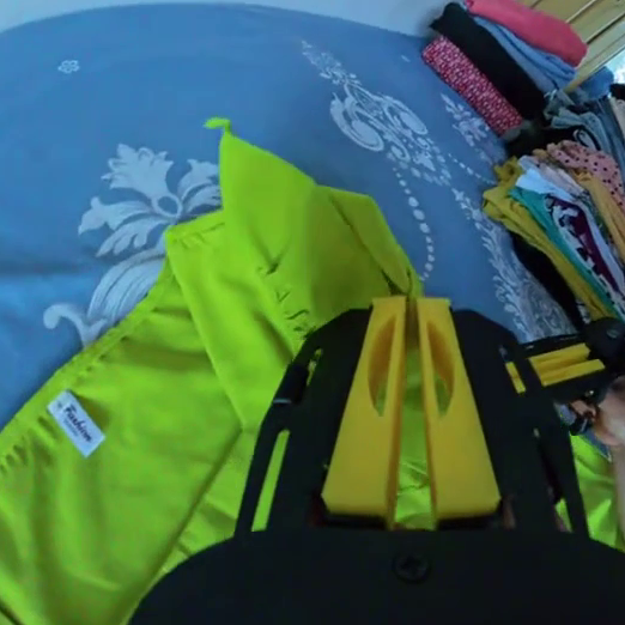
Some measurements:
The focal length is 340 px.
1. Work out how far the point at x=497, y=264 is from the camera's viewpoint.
About 39.9 cm
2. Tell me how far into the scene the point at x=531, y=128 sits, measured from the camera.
About 61.6 cm
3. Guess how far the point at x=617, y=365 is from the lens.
About 19.0 cm
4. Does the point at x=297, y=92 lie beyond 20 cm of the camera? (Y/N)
Y
